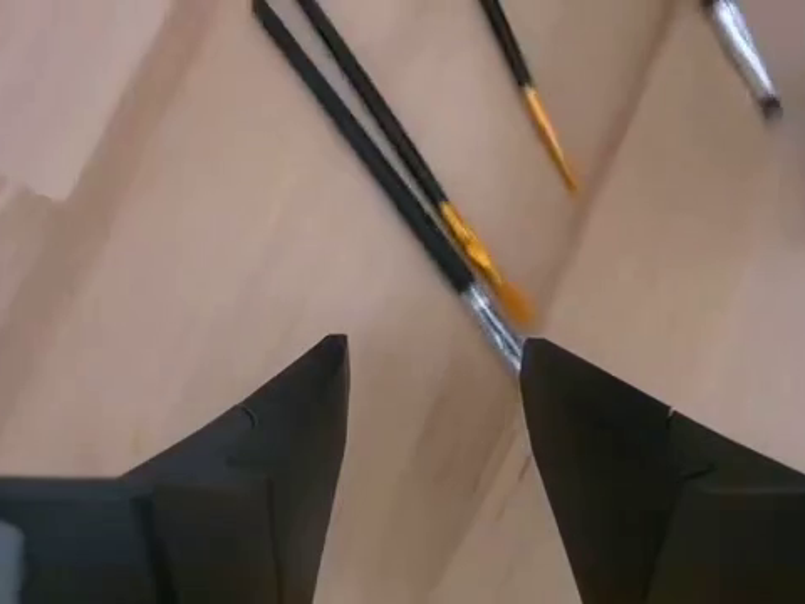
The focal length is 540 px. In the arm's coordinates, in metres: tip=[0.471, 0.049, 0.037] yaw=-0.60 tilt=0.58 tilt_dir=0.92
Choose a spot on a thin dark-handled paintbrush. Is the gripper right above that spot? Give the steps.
Thin dark-handled paintbrush: pixel (507, 341)
Going straight down, the gripper lands at: (426, 405)
Gap right in the picture ~ 0.023 m
Gap up in the picture ~ 0.017 m
Picture right, in the arm's axes = (cos(yaw), sin(yaw)) = (cos(-0.60), sin(-0.60)) = (0.825, -0.565)
Picture up, in the arm's axes = (-sin(yaw), cos(yaw)) = (0.565, 0.825)
Move = gap right * picture right + gap up * picture up = 0.023 * (0.825, -0.565) + 0.017 * (0.565, 0.825) = (0.029, 0.001) m
Goal = tip + move = (0.471, 0.049) + (0.029, 0.001) = (0.500, 0.050) m
Distance to move = sqrt(0.029**2 + 0.001**2) = 0.029 m
Lined up (within 0.02 m)? 0.029 >= 0.02, so no
